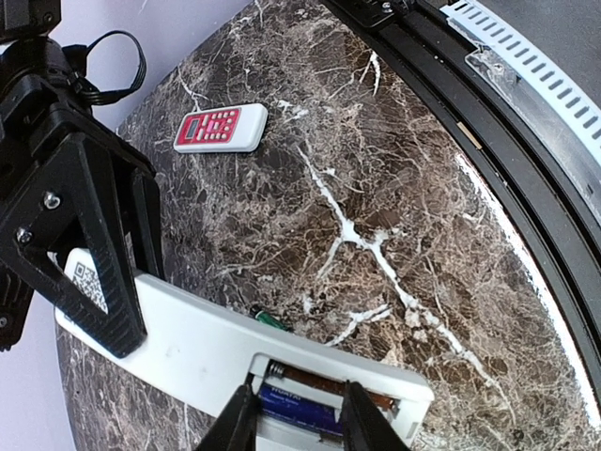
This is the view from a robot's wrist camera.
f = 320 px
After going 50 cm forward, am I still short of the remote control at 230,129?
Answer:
No
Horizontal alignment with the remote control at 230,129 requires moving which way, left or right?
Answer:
Left
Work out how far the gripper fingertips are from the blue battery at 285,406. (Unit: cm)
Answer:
0.6 cm
